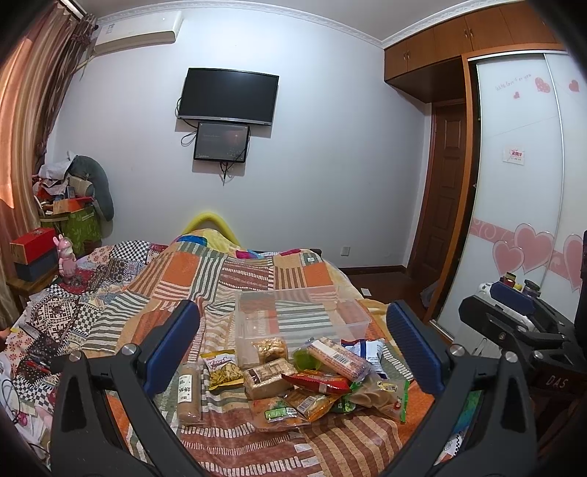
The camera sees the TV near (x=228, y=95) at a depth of 55 inches.
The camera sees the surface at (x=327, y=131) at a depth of 70 inches.
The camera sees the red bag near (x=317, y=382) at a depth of 10 inches.
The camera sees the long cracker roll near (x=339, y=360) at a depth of 12 inches.
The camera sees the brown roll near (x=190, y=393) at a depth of 10 inches.
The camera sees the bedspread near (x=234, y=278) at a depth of 30 inches.
